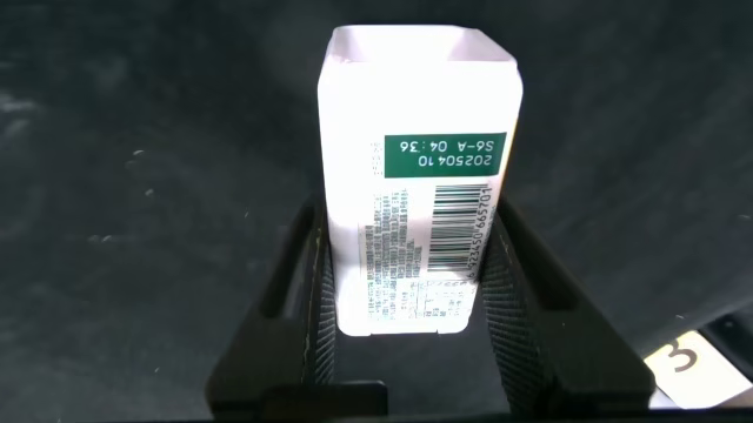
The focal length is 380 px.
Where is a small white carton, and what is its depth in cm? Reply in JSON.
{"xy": [418, 175], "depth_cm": 8.7}
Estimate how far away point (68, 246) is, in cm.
13.6
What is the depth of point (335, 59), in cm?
8.1
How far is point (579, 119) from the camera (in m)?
0.131
